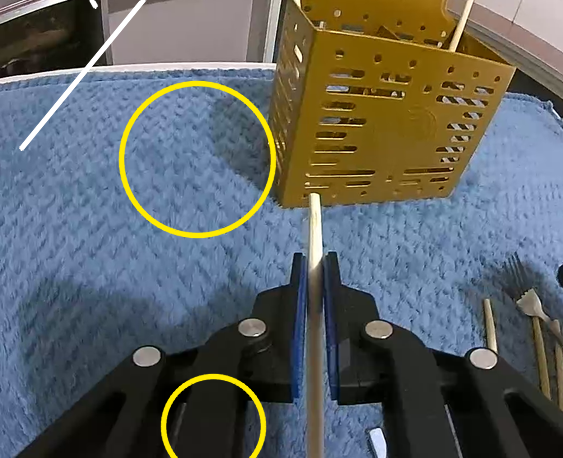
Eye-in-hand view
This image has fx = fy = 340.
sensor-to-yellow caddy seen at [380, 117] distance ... 18.8cm
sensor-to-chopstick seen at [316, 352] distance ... 11.1cm
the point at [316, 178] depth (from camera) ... 22.2cm
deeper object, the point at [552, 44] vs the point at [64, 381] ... The point at [552, 44]
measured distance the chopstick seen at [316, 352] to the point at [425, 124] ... 16.3cm
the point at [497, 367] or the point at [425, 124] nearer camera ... The point at [497, 367]
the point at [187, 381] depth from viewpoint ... 7.2cm
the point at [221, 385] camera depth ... 6.5cm
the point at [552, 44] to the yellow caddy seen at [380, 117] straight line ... 152.0cm
